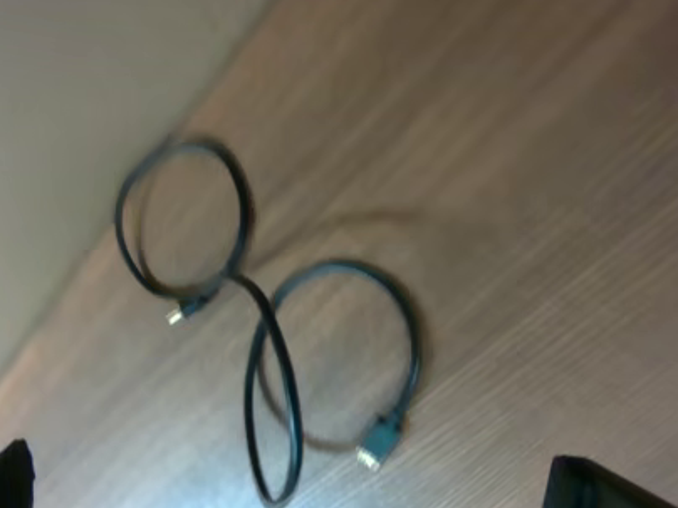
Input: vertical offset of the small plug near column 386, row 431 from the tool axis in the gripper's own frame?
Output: down by 115 mm
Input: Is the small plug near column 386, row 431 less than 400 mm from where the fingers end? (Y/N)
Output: Y
